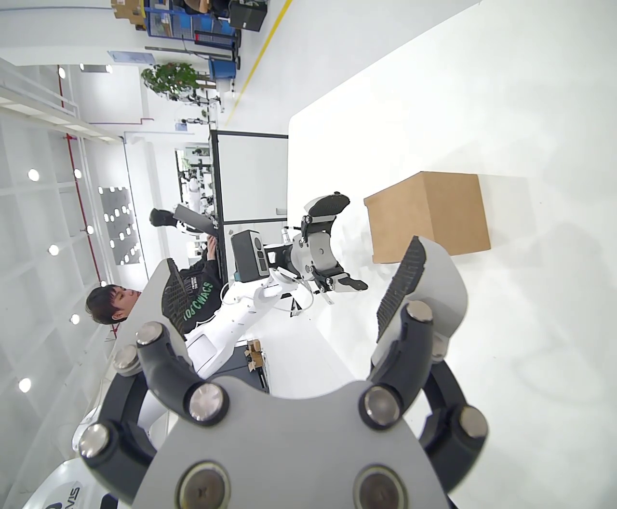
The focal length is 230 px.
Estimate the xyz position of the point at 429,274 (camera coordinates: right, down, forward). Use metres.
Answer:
(0.049, 0.011, 0.084)

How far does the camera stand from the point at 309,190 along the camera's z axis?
2.063ft

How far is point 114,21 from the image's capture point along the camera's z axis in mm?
3309

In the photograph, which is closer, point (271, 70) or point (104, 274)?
point (271, 70)

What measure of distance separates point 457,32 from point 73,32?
5.617 metres

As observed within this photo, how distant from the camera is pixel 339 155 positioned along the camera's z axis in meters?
0.479

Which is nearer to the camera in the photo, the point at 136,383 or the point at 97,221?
the point at 136,383

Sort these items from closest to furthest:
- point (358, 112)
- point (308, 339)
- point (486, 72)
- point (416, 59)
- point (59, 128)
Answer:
point (486, 72)
point (416, 59)
point (358, 112)
point (308, 339)
point (59, 128)

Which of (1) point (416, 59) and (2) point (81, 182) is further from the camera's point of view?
(2) point (81, 182)

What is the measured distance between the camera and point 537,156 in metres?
0.182

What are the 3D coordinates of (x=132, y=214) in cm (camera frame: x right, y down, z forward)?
(-395.5, -72.5, 550.3)

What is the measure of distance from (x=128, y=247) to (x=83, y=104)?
337.3 cm

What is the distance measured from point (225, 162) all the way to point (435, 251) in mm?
931

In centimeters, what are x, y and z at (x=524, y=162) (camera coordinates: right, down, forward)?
(20.9, -7.5, 19.2)

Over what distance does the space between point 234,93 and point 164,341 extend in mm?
5530

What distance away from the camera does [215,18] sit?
11.329 feet

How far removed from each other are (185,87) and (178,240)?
133.70 inches

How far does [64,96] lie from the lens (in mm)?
4641

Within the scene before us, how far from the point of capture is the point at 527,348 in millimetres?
201

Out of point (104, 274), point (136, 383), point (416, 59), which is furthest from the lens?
point (104, 274)

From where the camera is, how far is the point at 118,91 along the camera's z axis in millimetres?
4966

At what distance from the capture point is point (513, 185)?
20.3cm

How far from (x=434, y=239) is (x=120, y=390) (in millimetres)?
230
